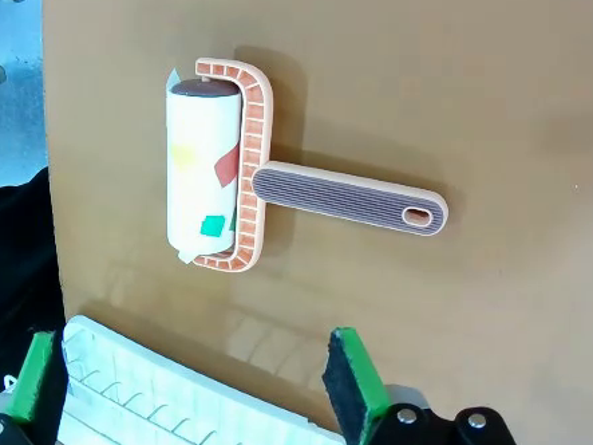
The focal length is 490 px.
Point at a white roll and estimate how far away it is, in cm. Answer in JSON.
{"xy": [202, 109], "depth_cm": 25.9}
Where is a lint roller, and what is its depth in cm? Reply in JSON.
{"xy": [222, 176], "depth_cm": 27.9}
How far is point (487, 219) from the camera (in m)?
0.239
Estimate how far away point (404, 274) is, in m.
0.280
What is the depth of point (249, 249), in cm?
30.2
